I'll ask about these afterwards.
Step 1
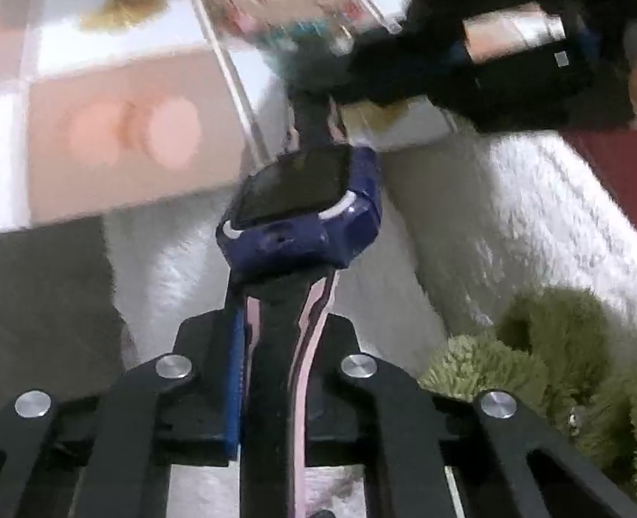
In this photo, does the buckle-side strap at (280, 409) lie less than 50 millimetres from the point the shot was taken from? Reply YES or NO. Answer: NO.
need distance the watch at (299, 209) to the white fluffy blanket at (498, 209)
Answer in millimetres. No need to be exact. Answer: 143 millimetres.
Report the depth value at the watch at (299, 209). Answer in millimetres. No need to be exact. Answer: 110 millimetres.
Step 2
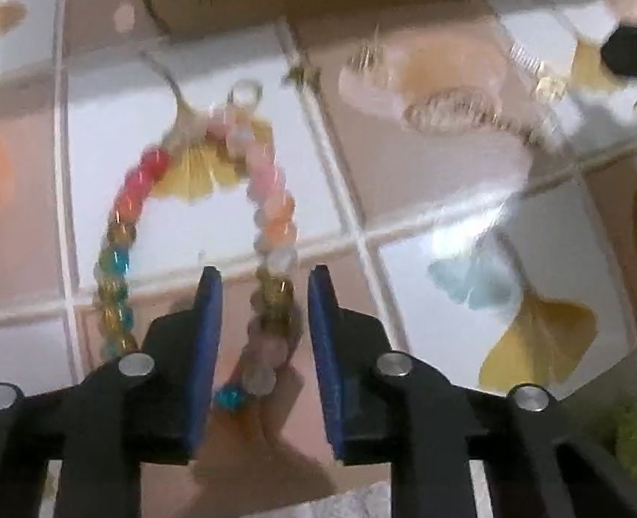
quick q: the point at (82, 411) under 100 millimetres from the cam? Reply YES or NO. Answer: YES.
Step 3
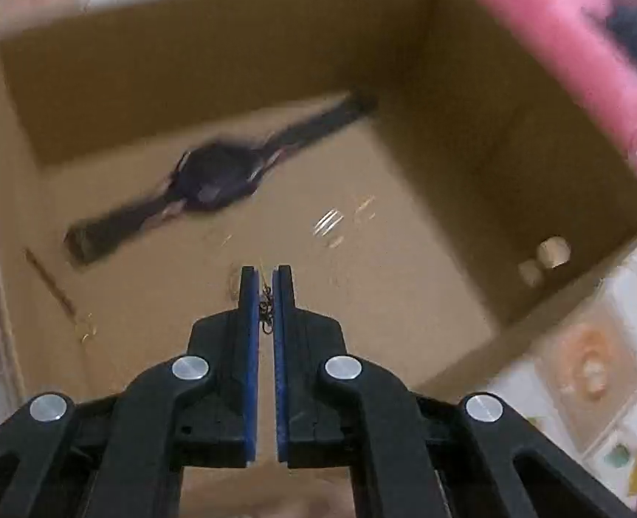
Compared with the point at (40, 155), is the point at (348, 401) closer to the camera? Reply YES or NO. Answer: YES.
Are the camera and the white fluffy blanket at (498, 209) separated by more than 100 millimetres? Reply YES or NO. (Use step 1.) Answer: YES.
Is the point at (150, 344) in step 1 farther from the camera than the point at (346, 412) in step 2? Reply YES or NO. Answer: YES.
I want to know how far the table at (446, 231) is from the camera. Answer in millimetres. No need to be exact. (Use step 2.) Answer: 157 millimetres.
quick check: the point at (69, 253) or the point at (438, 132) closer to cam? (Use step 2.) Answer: The point at (69, 253).
